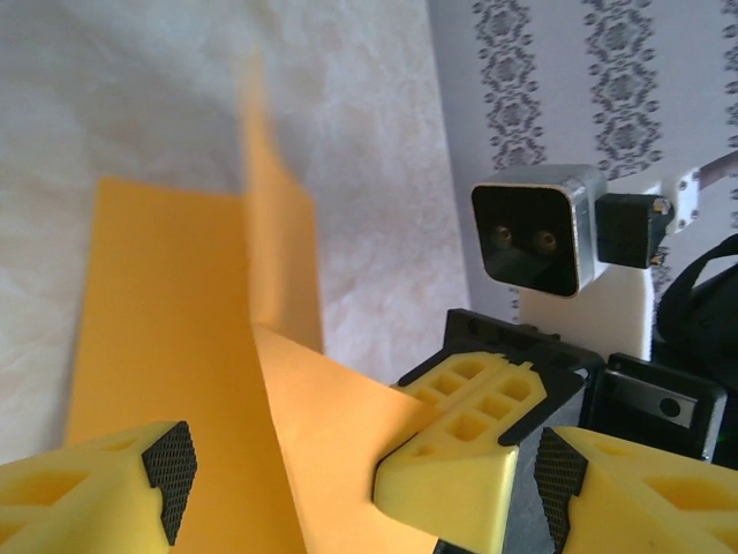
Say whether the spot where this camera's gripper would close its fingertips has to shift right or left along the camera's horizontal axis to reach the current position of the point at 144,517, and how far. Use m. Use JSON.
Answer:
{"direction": "left", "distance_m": 0.037}

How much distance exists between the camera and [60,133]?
0.595 ft

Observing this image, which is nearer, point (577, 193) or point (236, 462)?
point (577, 193)

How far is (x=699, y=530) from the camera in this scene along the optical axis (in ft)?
0.182

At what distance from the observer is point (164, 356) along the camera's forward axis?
0.215 m

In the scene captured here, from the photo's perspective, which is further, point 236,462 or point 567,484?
point 236,462

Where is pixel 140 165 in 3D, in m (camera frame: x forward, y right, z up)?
(0.211, -0.104, 0.054)

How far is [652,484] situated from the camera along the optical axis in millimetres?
69

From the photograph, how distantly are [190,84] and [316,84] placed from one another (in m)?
0.124

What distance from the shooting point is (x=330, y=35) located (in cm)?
36.3

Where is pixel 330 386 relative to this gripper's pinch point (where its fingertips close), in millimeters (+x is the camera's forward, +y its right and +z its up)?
(22, -9, 8)

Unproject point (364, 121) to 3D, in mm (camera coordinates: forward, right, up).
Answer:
(404, 3, 142)

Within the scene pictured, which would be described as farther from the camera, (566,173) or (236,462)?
(236,462)

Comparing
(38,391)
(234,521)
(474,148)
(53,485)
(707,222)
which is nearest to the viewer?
(53,485)

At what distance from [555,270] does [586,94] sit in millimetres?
527

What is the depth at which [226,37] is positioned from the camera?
0.265 m

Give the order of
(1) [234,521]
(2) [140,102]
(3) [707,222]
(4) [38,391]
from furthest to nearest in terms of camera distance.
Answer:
(3) [707,222] → (1) [234,521] → (2) [140,102] → (4) [38,391]

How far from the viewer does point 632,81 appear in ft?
1.806

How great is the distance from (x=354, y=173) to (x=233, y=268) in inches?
6.42

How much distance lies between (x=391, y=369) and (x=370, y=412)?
0.965 feet

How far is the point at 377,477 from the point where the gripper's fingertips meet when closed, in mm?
40

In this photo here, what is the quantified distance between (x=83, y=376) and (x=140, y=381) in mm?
25

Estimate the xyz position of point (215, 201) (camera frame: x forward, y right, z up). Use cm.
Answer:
(24.9, -8.1, 4.4)

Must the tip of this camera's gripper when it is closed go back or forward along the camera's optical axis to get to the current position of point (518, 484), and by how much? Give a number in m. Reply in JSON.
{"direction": "forward", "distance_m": 0.033}

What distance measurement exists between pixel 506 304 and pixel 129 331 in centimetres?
57.6

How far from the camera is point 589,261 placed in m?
0.154

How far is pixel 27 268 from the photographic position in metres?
0.168
